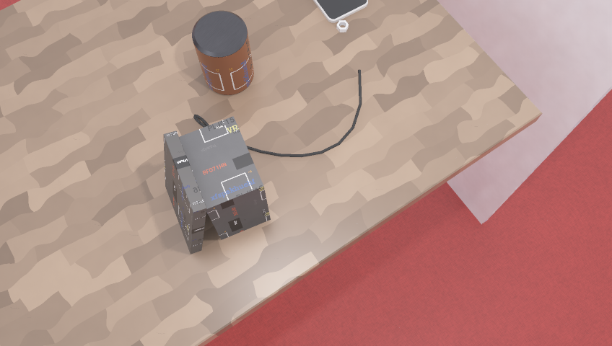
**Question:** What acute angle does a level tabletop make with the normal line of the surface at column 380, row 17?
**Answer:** 90 deg

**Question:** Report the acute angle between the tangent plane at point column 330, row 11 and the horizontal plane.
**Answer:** 0 deg

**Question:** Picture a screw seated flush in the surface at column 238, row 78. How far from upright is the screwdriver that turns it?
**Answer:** 90 deg

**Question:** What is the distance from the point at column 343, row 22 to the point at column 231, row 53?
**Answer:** 22 cm

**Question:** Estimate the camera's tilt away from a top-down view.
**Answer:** 22 deg

